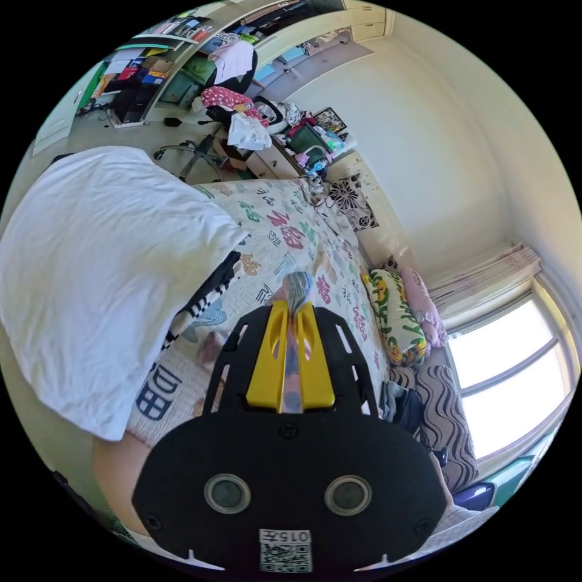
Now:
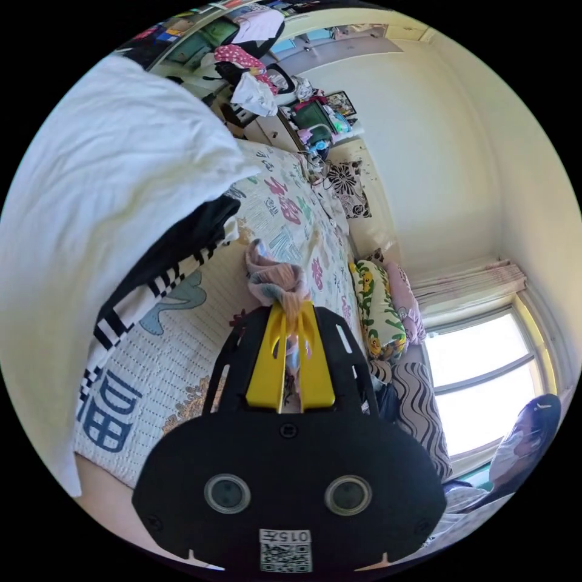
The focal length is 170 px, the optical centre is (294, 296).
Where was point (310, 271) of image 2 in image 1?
[315, 289]
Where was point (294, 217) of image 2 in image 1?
[297, 243]
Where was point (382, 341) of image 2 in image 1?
[401, 347]
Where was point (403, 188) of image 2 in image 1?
[405, 192]
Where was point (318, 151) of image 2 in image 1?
[317, 171]
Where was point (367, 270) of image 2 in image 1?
[380, 279]
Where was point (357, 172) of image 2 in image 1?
[358, 185]
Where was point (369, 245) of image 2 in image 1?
[382, 253]
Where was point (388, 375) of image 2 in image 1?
[411, 381]
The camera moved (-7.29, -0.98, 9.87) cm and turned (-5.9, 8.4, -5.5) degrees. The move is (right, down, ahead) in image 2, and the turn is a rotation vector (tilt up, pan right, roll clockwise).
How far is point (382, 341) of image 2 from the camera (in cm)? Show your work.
Match in image 1: (401, 347)
Lens distortion: too large to triangulate
Depth by eye ~ 137.6 cm
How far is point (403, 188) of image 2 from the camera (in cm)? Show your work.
Match in image 1: (405, 192)
Lens distortion: too large to triangulate
Depth by eye ~ 172.0 cm
